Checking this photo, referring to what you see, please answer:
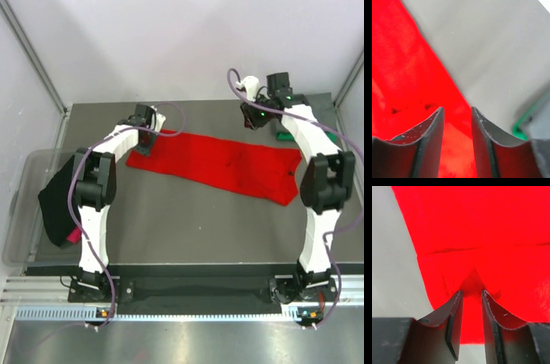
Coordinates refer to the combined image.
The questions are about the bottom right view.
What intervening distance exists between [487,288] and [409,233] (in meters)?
0.094

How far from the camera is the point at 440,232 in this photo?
13.3 centimetres

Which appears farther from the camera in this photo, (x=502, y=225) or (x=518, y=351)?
(x=502, y=225)

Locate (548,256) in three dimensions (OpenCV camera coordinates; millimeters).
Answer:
(74, -15, 117)

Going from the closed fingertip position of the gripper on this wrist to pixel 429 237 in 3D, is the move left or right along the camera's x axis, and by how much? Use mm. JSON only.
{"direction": "left", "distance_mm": 40}

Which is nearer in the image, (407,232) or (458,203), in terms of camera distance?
(458,203)

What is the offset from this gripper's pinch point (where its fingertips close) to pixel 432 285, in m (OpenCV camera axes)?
(-0.041, -0.009, 0.003)

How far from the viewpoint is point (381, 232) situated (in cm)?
15.6

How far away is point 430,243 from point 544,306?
12.6 centimetres

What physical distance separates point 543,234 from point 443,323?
10.3 centimetres

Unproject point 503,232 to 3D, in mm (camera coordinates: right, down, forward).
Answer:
(36, -36, 120)

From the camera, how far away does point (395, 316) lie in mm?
206

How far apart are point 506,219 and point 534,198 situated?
2.5 centimetres

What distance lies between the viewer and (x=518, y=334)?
36 mm

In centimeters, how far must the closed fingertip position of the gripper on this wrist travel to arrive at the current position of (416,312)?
8.5

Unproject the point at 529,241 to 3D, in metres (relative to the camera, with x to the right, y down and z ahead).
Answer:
(0.057, -0.028, 0.117)

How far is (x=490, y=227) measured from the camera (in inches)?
4.75

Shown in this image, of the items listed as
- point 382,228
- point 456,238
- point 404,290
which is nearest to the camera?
point 456,238

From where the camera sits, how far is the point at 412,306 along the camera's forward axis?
0.189m

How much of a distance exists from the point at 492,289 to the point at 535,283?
0.131 feet

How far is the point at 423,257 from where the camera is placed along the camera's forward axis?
14.2 cm

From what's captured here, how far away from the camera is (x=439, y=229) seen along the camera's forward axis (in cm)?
13.2

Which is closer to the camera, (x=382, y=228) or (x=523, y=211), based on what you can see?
(x=523, y=211)

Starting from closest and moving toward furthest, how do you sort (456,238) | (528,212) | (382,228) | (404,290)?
(528,212) → (456,238) → (382,228) → (404,290)

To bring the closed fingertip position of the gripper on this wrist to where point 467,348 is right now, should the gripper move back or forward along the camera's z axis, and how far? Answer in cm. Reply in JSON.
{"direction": "forward", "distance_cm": 4.2}

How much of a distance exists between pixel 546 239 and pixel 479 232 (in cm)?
5.6

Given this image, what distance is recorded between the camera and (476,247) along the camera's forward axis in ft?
0.425
